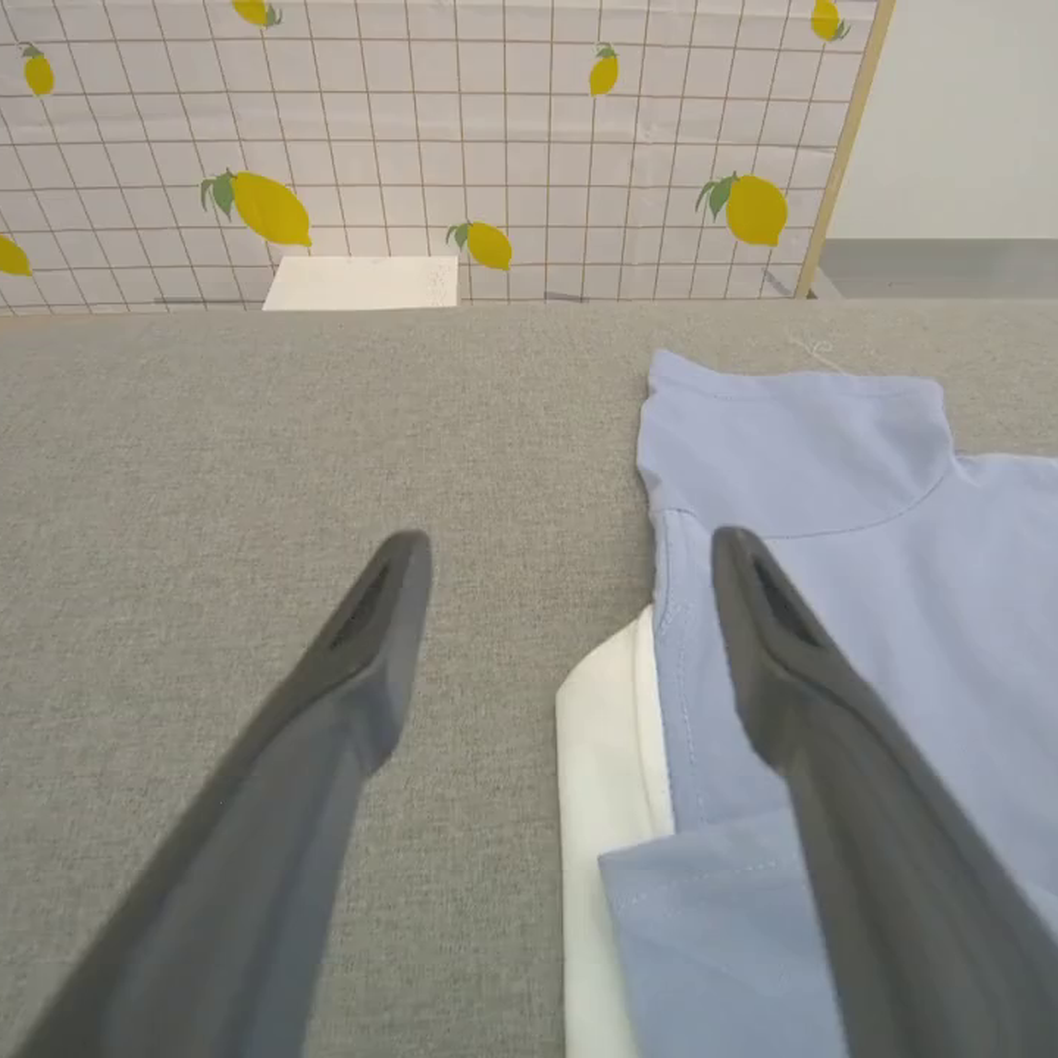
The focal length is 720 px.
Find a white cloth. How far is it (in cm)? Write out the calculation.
Position in the image: (612, 751)
Endpoints: (561, 835), (671, 833)
Size in the image = sqrt((671 - 561)^2 + (835 - 833)^2) = 110 px
Real size: about 3.2 cm
Distance from the camera = focal length * real size / size in the image = 720 * 3.2 / 110 = 20.9 cm
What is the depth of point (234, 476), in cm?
30.9
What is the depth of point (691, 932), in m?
0.195
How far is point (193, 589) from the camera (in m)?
0.268
